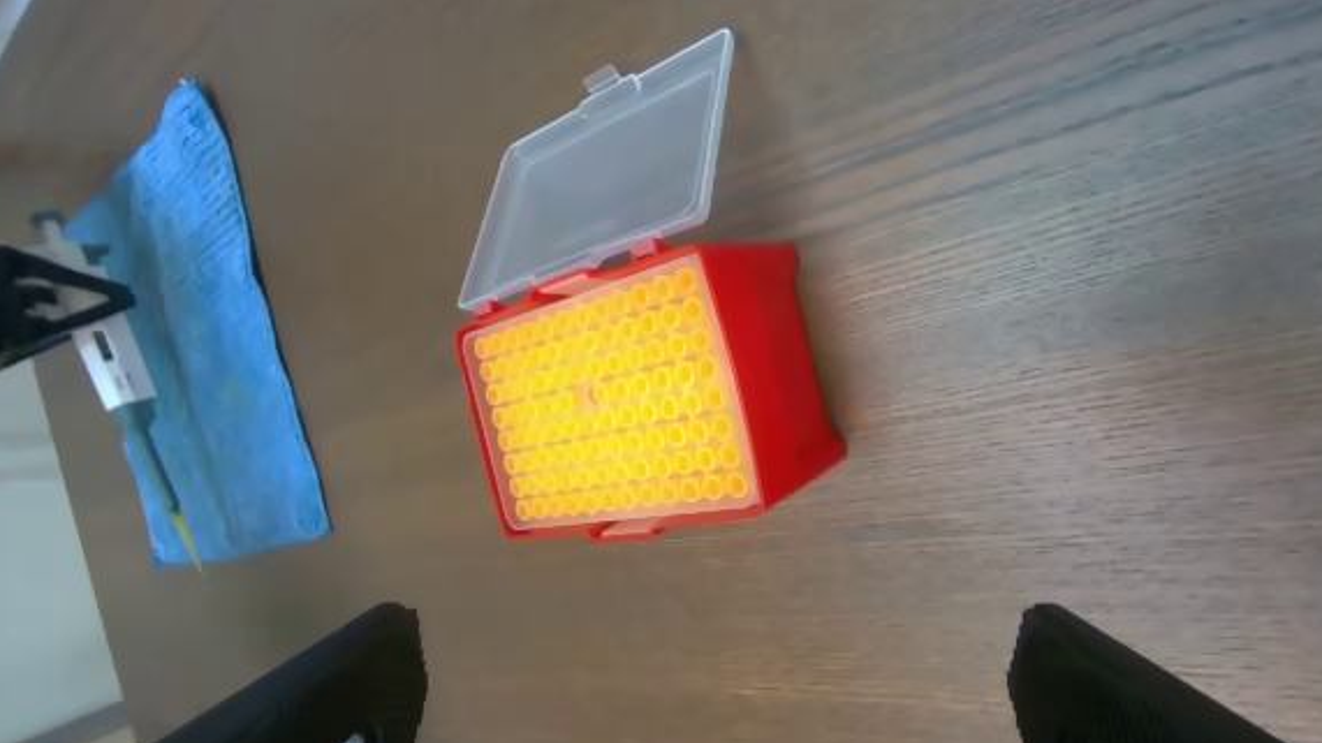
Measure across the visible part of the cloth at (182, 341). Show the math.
Physical span ≈ 30.9 cm
Opposite edges: (133, 154), (240, 557)
Apparent span = √((240 − 133)² + (557 − 154)²) = 417 px
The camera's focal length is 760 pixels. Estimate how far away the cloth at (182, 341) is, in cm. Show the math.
Depth = focal length × physical span ÷ apparent span = 760 × 30.9 ÷ 417 = 56.3 cm
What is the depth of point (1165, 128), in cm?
20.3
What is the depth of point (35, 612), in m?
1.35
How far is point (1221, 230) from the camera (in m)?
0.20
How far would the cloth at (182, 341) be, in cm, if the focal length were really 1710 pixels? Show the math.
Depth = focal length × physical span ÷ apparent span = 1710 × 30.9 ÷ 417 = 126.7 cm
